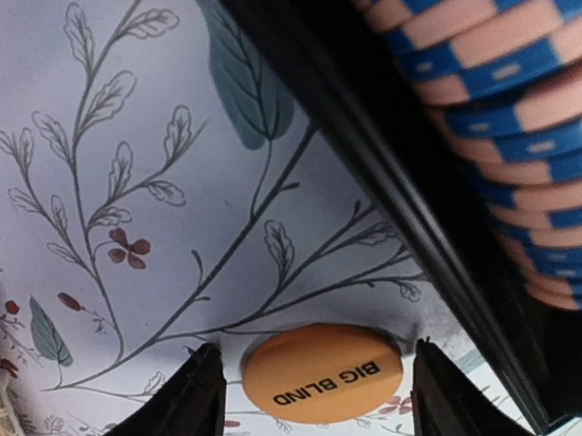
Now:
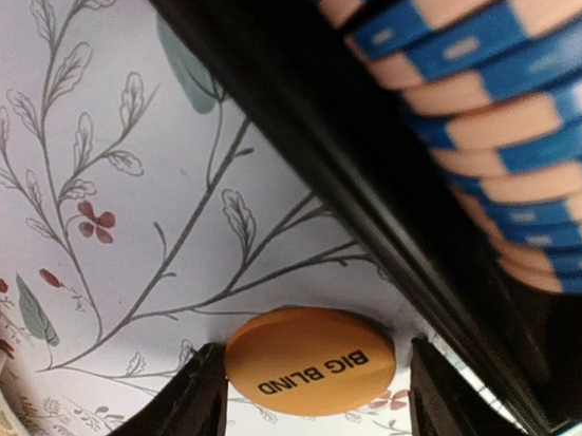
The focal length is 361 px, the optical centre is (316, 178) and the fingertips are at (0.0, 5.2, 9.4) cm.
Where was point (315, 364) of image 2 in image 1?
[330, 375]
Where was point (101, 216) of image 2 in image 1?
[135, 244]
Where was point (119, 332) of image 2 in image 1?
[142, 352]
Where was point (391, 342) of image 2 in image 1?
[400, 352]
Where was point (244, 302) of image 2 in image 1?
[274, 322]
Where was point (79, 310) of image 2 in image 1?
[100, 333]
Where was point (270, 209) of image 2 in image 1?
[310, 238]
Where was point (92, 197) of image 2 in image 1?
[126, 225]
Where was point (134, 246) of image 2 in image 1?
[168, 272]
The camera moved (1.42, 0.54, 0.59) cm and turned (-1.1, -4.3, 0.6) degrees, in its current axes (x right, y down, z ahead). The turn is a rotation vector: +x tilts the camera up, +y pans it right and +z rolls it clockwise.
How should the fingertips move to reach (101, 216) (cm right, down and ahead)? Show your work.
Match in image 1: (135, 244)
Lens distortion: too large to triangulate
Depth by eye ≈ 7.6 cm
Right of the camera ≈ -5.2 cm
Down from the camera ≈ 0.9 cm
From the fingertips = (right, down, depth) − fingertips = (-5.2, 0.9, 7.6) − (0.0, 5.2, 9.4) = (-5.2, -4.3, -1.8) cm
Between the fingers? no
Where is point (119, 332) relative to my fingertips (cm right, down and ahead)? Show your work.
Match in image 1: (142, 352)
Lens distortion: too large to triangulate
Depth by eye ≈ 9.2 cm
Right of the camera ≈ -6.0 cm
Down from the camera ≈ 4.7 cm
From the fingertips = (right, down, depth) − fingertips = (-6.0, 4.7, 9.2) − (0.0, 5.2, 9.4) = (-6.0, -0.5, -0.2) cm
Between the fingers? no
